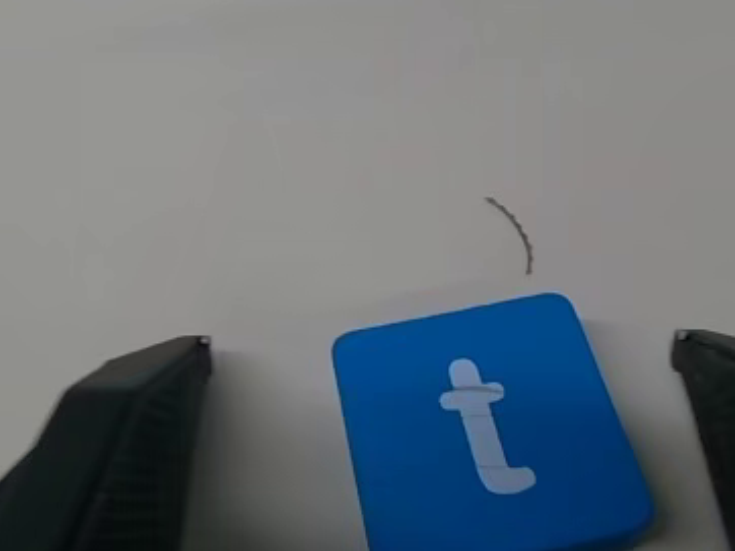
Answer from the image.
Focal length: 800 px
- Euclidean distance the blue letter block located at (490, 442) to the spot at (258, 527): 3.2 cm.
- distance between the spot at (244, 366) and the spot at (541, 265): 5.0 cm.
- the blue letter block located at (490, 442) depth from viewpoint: 9.8 cm.
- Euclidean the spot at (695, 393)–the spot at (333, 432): 4.8 cm.
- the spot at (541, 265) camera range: 12.9 cm.
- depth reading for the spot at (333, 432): 11.3 cm.
